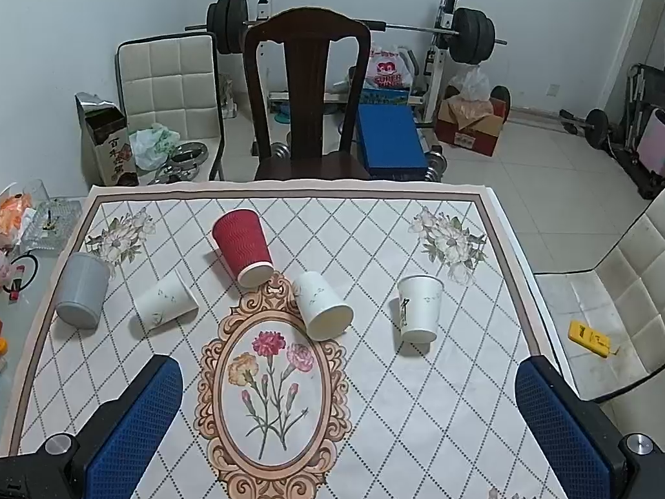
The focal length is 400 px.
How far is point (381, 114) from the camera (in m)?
1.946
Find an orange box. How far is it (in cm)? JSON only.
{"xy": [479, 136], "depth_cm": 219.3}
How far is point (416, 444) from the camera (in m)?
0.480
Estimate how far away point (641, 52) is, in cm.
215.6
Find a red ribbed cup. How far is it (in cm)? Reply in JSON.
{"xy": [239, 235], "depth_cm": 61.5}
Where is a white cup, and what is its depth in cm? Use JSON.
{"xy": [325, 314], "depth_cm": 54.3}
